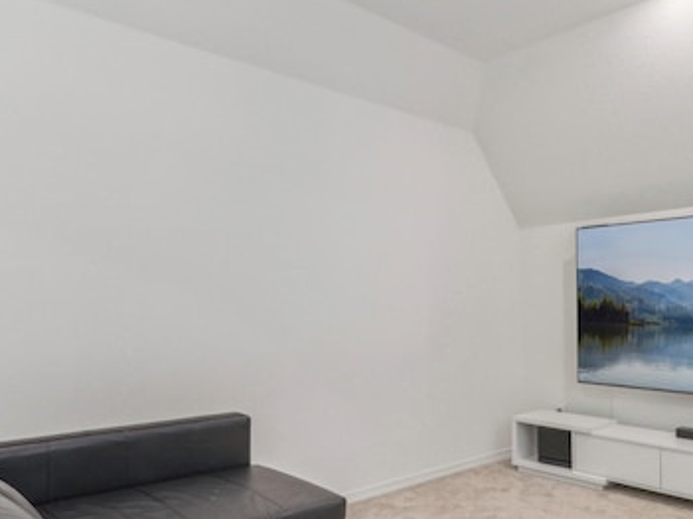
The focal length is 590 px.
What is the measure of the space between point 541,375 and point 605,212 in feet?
4.55

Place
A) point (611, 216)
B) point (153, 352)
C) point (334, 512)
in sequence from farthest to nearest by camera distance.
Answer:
1. point (611, 216)
2. point (153, 352)
3. point (334, 512)

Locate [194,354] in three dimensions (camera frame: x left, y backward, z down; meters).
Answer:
(0.79, -3.07, 0.50)

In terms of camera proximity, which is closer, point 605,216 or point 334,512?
point 334,512

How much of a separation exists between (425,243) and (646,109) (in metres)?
1.64

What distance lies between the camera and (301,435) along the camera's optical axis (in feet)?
11.3

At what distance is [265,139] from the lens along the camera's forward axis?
3435 millimetres

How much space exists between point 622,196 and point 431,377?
192 cm

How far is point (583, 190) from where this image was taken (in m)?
4.45

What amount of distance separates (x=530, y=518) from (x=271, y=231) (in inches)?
87.2

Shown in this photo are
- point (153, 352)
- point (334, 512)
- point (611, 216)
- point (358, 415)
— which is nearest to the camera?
point (334, 512)

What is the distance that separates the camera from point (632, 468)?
3.68 metres

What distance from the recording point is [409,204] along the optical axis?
13.7 ft

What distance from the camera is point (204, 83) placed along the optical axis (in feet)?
10.6

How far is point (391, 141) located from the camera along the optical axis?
161 inches

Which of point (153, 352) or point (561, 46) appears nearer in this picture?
point (153, 352)

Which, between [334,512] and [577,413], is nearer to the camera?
[334,512]

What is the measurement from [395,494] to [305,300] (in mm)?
1418

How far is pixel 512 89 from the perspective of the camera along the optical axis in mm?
4246

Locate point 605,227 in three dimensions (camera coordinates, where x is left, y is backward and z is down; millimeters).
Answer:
(-1875, -4281, -219)

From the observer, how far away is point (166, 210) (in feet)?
9.96

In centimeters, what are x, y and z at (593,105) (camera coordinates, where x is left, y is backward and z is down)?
(-164, -398, -101)

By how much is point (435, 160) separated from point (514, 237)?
43.0 inches
